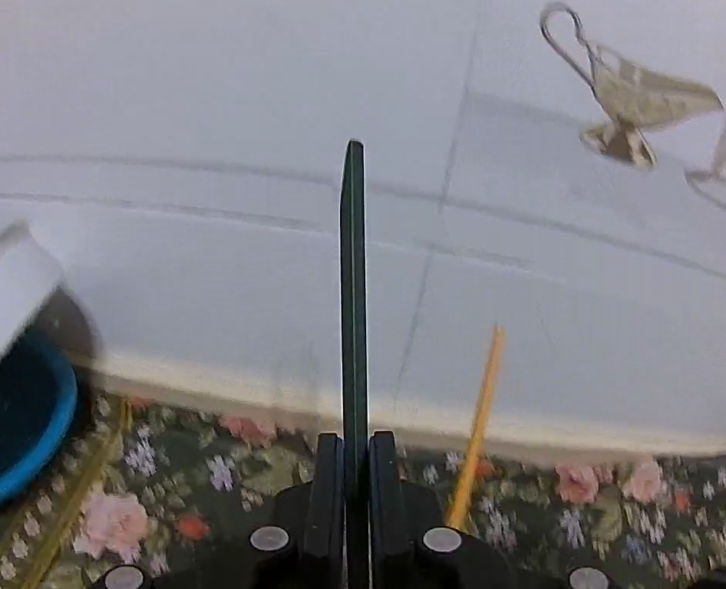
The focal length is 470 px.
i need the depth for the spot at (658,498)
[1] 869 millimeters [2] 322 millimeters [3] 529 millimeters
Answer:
[2]
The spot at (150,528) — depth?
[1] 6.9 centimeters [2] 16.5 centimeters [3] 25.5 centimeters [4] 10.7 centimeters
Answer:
[3]
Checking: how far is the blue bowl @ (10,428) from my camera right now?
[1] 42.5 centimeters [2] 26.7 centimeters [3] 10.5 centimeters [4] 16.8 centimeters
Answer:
[2]
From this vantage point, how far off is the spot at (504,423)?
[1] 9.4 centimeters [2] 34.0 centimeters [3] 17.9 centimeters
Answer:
[2]
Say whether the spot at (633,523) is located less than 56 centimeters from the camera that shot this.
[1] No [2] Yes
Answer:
[2]
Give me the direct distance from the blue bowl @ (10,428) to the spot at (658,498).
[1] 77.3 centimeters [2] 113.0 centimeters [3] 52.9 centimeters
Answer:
[3]
